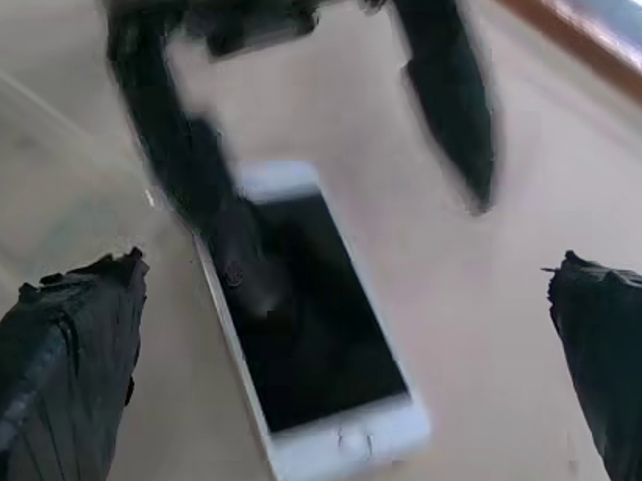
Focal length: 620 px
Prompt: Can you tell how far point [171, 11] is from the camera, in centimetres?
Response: 16

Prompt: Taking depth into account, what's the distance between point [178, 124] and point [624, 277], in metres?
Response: 0.11

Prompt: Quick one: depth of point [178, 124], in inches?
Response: 6

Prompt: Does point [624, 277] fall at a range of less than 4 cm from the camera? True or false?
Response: False.

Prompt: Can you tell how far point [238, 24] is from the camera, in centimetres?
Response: 17

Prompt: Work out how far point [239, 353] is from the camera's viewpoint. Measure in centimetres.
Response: 20

